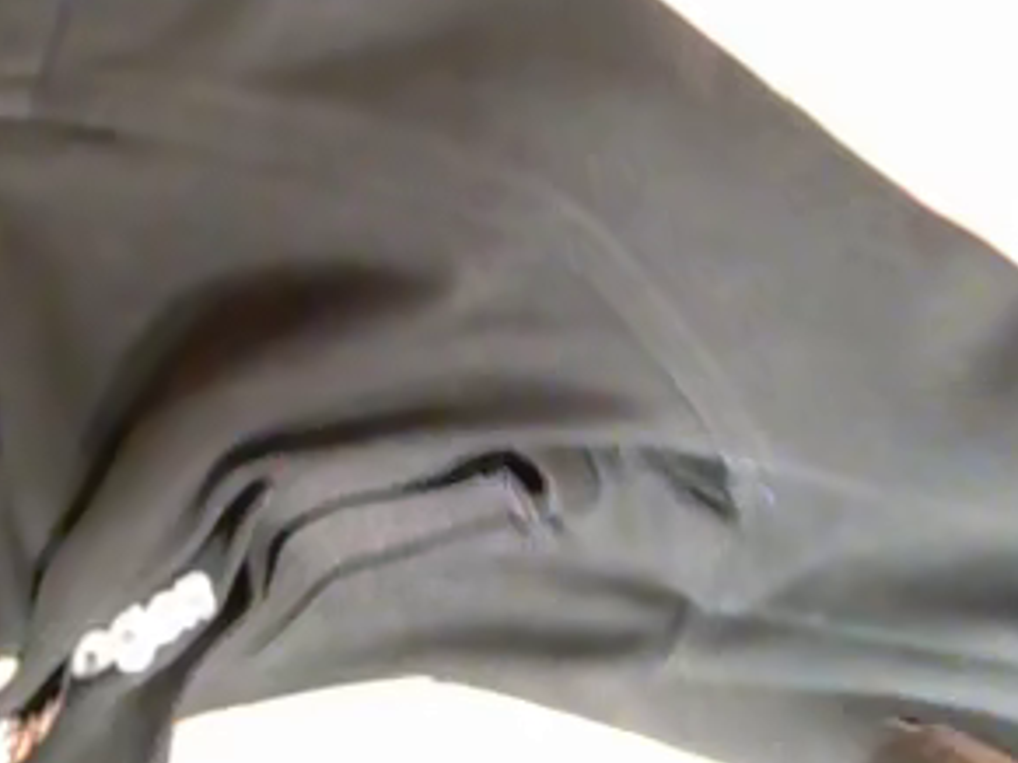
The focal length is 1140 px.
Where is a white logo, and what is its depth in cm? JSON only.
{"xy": [173, 614], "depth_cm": 20.7}
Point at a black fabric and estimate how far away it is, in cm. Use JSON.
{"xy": [351, 218], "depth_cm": 20.3}
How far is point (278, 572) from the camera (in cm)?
22.5
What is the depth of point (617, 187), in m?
0.21
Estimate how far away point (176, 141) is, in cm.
19.9
